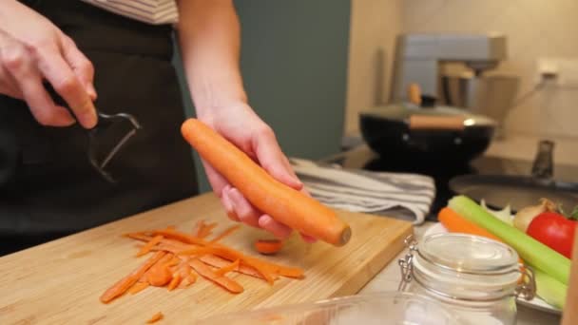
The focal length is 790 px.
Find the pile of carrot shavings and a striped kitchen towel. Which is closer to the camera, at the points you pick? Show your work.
Pile of carrot shavings: pixel (193, 262), depth ≈ 90.6 cm
Striped kitchen towel: pixel (368, 190), depth ≈ 123.9 cm
Depths: 90.6 < 123.9
Closer to the camera: pile of carrot shavings
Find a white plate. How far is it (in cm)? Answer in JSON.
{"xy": [520, 300], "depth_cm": 80.9}
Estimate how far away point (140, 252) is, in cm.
93.3
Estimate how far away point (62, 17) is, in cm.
98.5
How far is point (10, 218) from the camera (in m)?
0.959
